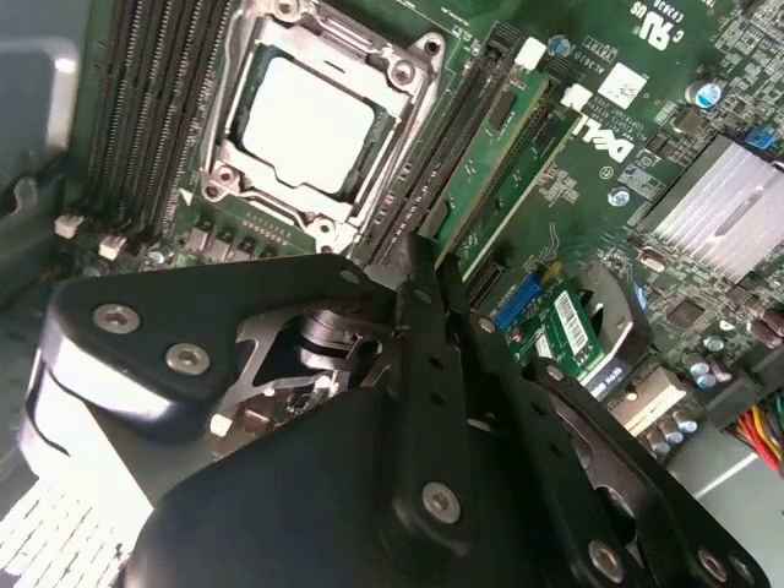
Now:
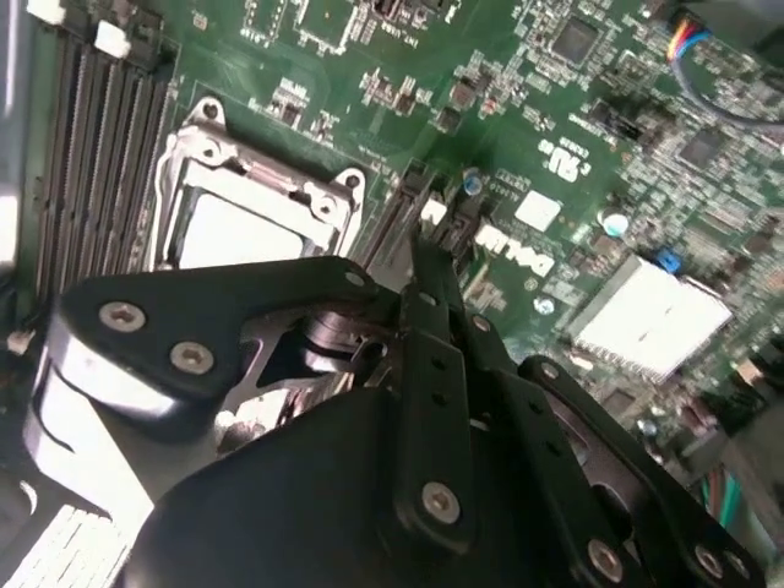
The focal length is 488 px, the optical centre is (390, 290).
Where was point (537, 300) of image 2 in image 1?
[611, 192]
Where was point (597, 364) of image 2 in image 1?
[667, 268]
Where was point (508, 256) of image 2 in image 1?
[586, 139]
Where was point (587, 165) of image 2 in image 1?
[680, 32]
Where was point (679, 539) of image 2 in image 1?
on the gripper
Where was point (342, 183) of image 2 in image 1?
[421, 48]
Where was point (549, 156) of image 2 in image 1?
[641, 20]
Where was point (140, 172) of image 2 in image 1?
[210, 33]
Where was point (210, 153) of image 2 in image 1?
[286, 8]
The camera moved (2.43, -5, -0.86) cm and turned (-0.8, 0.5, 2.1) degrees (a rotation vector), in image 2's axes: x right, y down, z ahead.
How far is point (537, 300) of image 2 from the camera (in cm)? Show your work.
In image 1: (611, 192)
Lens distortion: small
With the camera's turn undone = (611, 192) rotated by (0.8, -0.5, -2.1) degrees = (603, 177)
Parallax in y = 177 − 300 = -123 px
Pixels from centre = 177 − 290 = -113 px
Depth = (focal length × move down − pixels from centre × move ahead) / parallax = (488 × (-5) − (-113) × (-0.86)) / (-123) = (-2440 − 97.18) / (-123) = -2537.18 / (-123) = 20.6 cm
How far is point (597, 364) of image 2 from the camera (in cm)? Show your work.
In image 1: (667, 268)
Lens distortion: small
With the camera's turn undone = (667, 268) rotated by (0.8, -0.5, -2.1) degrees = (661, 251)
Parallax in y = 251 − 364 = -113 px
Pixels from centre = 251 − 290 = -39 px
Depth = (focal length × move down − pixels from centre × move ahead) / parallax = (488 × (-5) − (-39) × (-0.86)) / (-113) = (-2440 − 33.54) / (-113) = -2473.54 / (-113) = 21.9 cm
